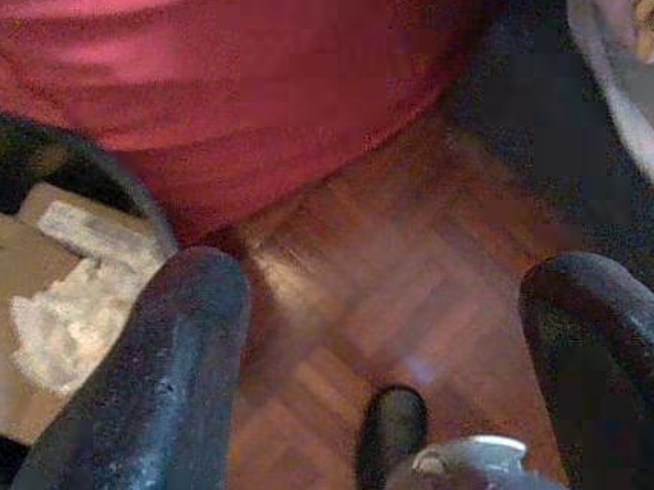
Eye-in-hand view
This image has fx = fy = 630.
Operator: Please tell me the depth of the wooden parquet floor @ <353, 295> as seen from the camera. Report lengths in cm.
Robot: about 67.2 cm
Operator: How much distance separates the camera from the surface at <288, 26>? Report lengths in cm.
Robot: about 33.3 cm
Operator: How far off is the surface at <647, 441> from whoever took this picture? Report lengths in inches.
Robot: about 2.6 in
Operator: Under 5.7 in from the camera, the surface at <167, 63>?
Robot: no
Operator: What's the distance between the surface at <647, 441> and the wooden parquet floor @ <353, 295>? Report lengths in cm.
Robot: about 60.6 cm
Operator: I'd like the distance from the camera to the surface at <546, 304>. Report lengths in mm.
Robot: about 95 mm
